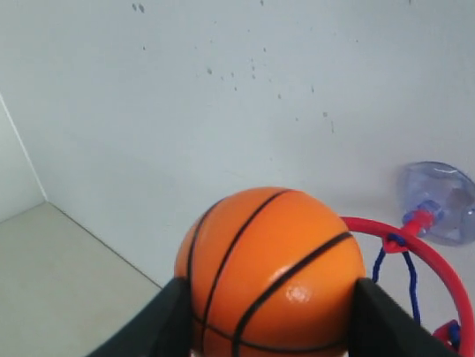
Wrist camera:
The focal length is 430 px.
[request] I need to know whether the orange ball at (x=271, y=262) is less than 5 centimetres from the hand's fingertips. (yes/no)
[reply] yes
